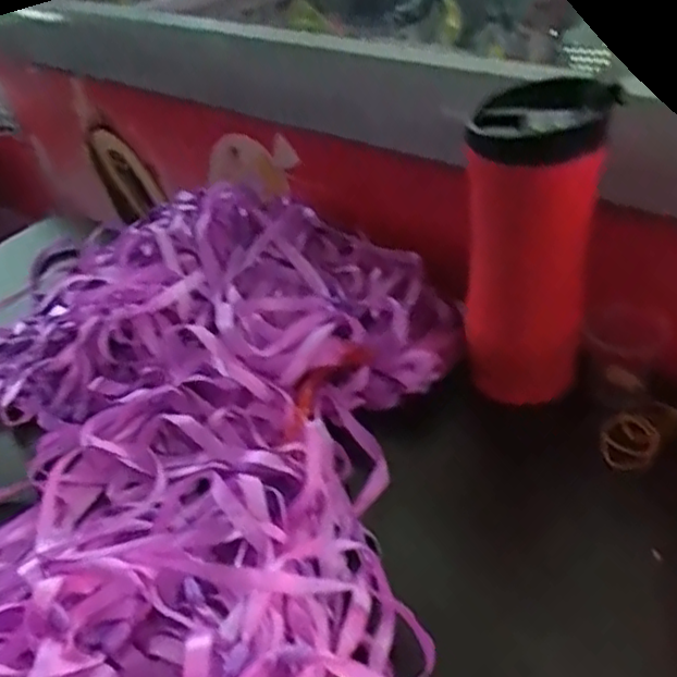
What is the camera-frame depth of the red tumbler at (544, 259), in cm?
43.1
